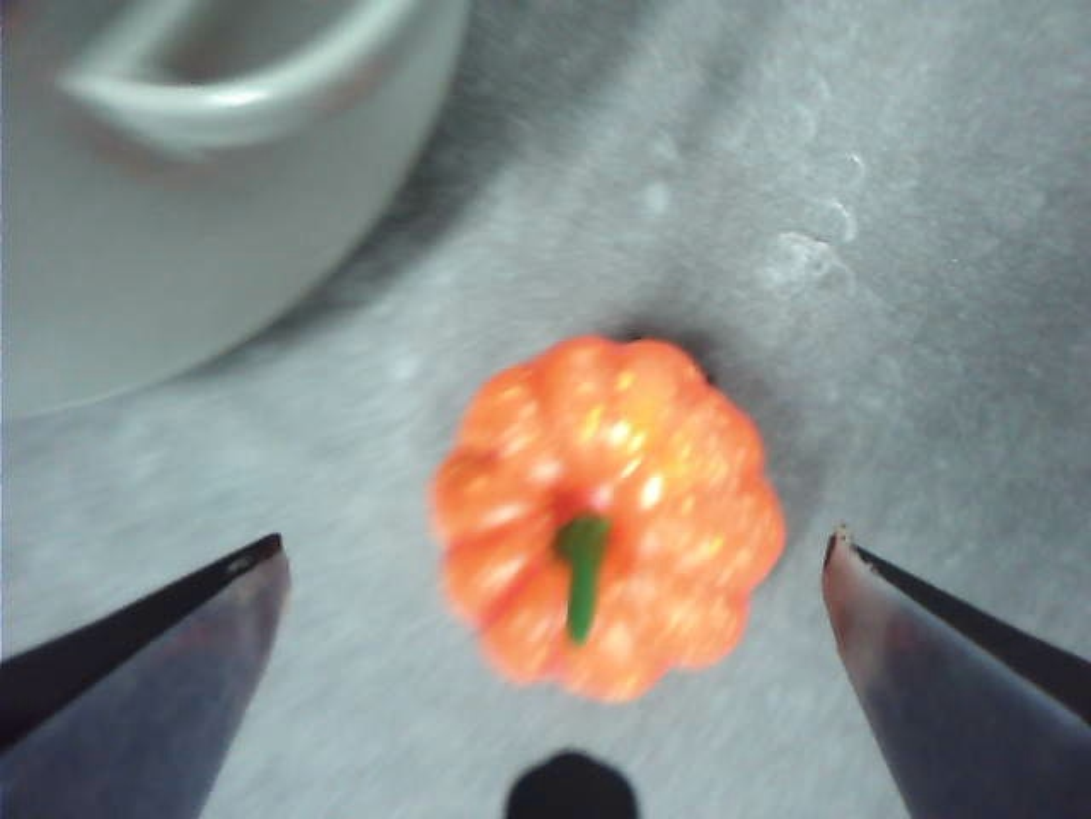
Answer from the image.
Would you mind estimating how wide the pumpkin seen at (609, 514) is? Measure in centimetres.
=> It measures about 7.8 centimetres.
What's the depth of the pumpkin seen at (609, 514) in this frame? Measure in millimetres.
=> Approximately 166 millimetres.
